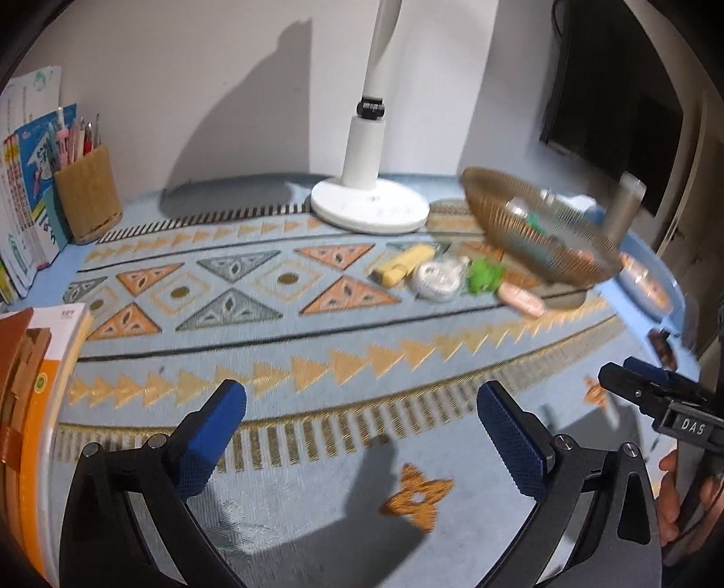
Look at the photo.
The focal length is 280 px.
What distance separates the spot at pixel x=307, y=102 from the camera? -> 32.1 centimeters
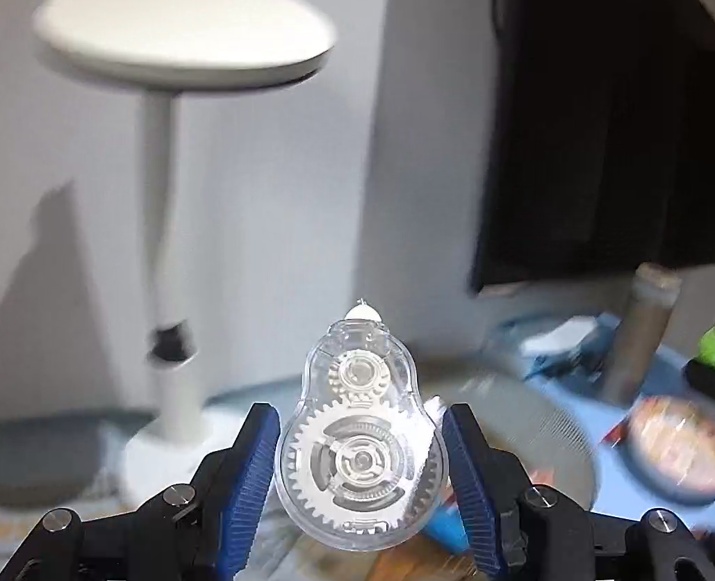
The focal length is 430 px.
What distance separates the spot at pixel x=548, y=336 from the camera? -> 57.5 centimeters
